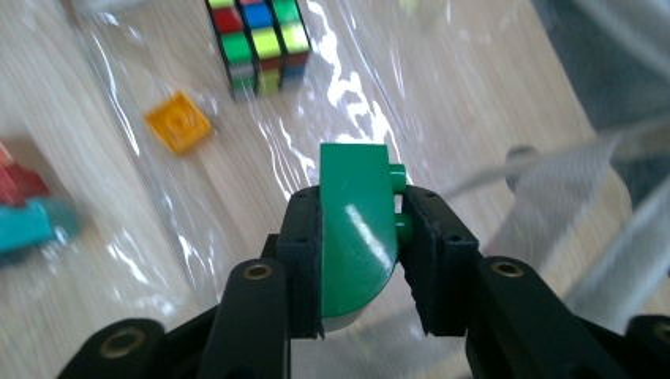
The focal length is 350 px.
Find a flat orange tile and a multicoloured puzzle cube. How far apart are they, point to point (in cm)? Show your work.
Flat orange tile: at (177, 120), depth ≈ 23.3 cm
Multicoloured puzzle cube: at (258, 40), depth ≈ 21.0 cm
Offset in the image plane ≈ 7.5 cm
Depth offset = 23.3 - 21.0 = 2.3 cm
Distance = √(offset in the image plane² + depth offset²) = √(7.5² + 2.3²) = 7.8 cm
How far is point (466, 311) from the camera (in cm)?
7.4
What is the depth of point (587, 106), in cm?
32.7
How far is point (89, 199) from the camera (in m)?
0.23
